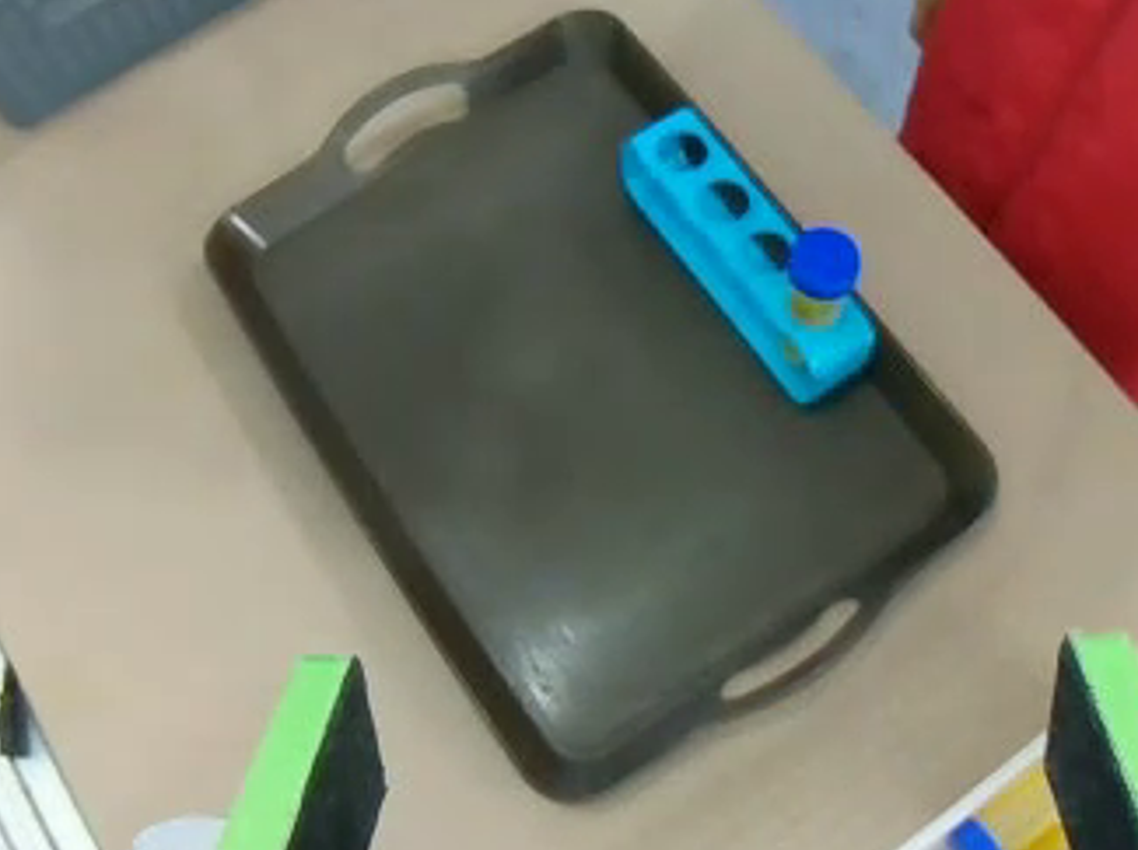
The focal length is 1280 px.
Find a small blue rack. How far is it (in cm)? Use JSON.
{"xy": [688, 183], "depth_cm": 67.1}
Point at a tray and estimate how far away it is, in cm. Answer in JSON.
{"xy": [635, 543], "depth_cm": 64.8}
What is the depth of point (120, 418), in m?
0.683
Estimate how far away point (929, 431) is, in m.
0.665
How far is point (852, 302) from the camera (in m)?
0.642
